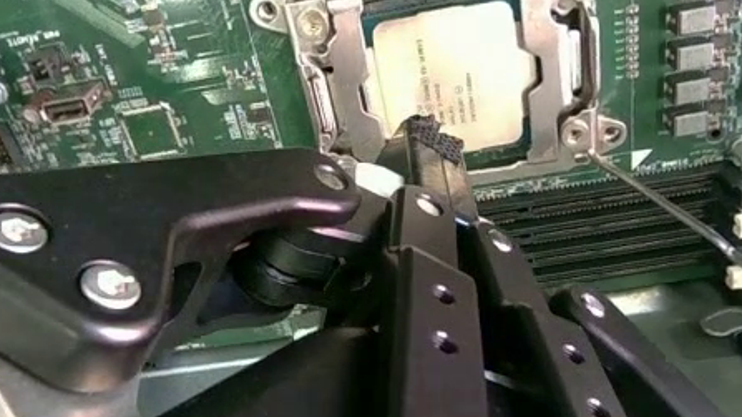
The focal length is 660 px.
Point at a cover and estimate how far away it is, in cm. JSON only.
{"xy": [560, 53], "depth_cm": 18.0}
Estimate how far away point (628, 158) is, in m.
0.206
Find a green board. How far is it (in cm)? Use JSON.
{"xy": [92, 53], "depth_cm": 19.1}
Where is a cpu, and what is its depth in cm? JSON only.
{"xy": [450, 83], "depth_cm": 18.5}
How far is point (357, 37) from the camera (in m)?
0.180
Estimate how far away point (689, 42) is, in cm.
18.2
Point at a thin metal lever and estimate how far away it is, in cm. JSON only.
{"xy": [706, 228], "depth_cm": 20.6}
